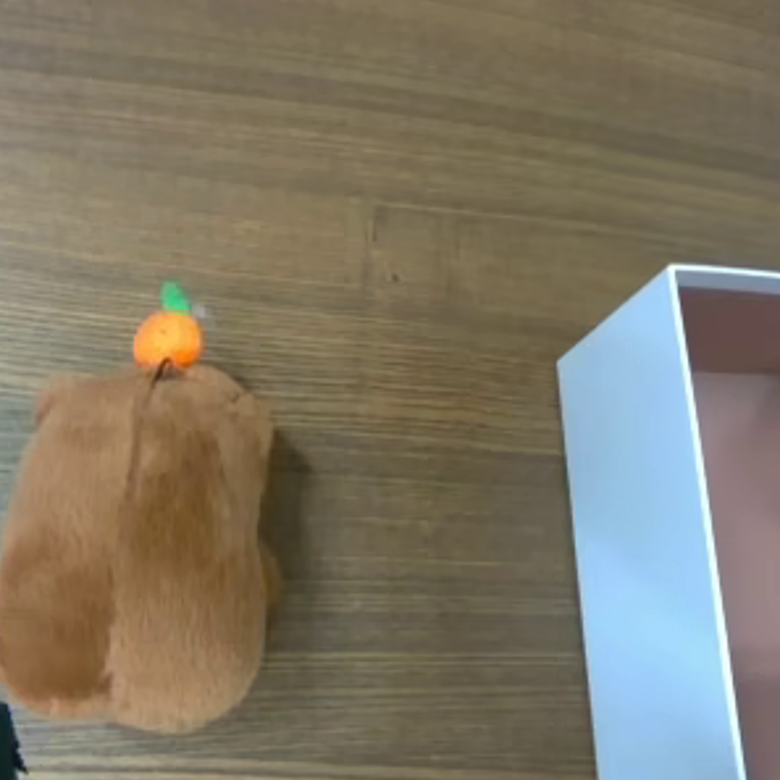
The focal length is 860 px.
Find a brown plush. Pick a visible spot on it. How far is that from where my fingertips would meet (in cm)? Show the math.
Where the fingertips would meet: at (421, 744), depth ≈ 9.5 cm
Brown plush: at (132, 584), depth ≈ 21.3 cm
Ahead = object depth - fingertip depth = 21.3 - 9.5 = 11.8 cm
Right of the fingertips ≈ -7.3 cm
Down from the fingertips ≈ 0.2 cm
Total distance = sqrt(ahead^2 + right^2 + down^2) = sqrt(11.8^2 + (-7.3)^2 + 0.2^2) = 13.9 cm
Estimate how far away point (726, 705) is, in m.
0.24
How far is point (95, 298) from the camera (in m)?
0.32
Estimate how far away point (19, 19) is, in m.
0.34
